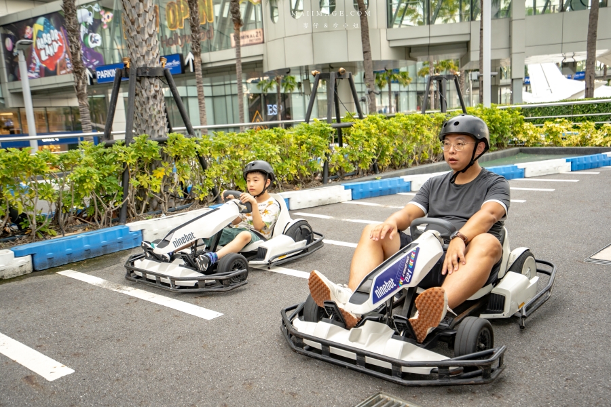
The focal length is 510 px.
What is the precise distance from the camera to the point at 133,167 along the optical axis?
6547mm

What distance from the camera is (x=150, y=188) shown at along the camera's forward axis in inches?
264

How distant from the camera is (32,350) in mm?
3395

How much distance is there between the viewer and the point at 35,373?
10.1ft

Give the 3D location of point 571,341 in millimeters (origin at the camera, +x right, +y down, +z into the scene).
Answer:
(1648, 854, 3143)

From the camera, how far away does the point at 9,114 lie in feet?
115

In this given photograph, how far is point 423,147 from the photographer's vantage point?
11078mm

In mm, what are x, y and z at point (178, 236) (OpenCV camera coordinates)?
(-1106, 286, 4418)

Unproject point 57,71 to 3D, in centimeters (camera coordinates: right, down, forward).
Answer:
(-1648, -877, 3375)

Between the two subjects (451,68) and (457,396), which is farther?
(451,68)

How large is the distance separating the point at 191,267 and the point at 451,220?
2.27 m

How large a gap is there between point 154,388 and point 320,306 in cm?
107

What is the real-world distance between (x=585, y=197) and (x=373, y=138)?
3.73 m

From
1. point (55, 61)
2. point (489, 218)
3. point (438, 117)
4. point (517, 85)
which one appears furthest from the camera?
point (55, 61)

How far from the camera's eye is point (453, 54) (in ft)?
91.6

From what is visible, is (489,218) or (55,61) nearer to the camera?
(489,218)

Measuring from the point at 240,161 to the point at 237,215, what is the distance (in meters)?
3.12

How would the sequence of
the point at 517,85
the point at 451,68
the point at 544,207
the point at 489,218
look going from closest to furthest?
the point at 489,218 < the point at 544,207 < the point at 517,85 < the point at 451,68

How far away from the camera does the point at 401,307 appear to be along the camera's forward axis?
11.9 ft

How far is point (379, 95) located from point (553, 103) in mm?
26317

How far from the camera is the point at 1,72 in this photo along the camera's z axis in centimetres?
3566

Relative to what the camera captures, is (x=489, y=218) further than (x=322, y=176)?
No

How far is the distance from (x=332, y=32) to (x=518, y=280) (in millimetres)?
23057
